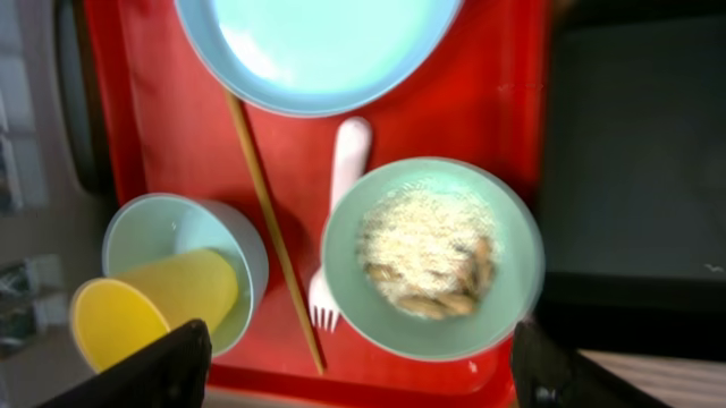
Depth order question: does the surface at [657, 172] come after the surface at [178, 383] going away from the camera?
Yes.

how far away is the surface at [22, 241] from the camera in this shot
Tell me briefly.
Maybe 24.5 centimeters.

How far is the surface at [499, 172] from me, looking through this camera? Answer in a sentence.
It's about 22.9 centimeters away.

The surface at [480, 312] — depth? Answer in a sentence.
It's about 23.2 centimeters away.

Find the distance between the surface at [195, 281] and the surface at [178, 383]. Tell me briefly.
~17.6 centimeters

